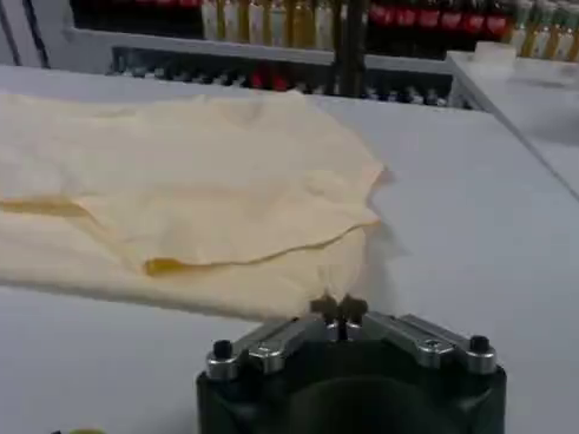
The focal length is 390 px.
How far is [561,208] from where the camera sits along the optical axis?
0.34m

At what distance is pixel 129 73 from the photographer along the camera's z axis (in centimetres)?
140.4

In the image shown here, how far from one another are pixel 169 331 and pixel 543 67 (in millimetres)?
1093

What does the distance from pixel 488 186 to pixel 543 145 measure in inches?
7.01

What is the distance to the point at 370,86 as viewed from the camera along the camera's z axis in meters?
1.42

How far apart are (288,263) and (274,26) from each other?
1.17 meters

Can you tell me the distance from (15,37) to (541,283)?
7.924 ft

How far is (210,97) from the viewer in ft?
1.82

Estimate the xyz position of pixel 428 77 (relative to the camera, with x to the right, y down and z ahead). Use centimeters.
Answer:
(51.1, -51.0, 139.0)

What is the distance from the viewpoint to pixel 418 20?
118.9cm

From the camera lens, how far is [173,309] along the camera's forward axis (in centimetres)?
23.4

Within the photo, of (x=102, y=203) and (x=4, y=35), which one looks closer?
(x=102, y=203)

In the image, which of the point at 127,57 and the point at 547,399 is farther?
the point at 127,57

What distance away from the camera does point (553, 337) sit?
0.693 ft

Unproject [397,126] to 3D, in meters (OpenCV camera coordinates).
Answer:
(0.144, -0.119, 0.505)

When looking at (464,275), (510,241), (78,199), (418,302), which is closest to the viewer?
(418,302)

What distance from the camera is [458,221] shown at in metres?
0.32
